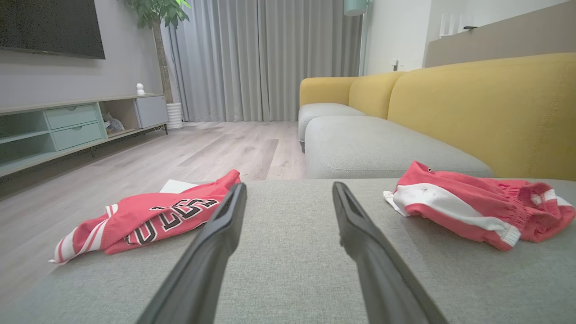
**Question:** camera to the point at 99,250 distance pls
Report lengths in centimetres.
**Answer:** 29 cm

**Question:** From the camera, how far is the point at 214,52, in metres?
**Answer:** 3.44 m

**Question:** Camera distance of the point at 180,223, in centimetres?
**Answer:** 30 cm

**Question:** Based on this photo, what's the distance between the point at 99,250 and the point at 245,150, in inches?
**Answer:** 71 in

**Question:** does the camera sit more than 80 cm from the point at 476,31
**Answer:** yes

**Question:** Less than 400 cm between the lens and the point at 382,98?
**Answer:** yes

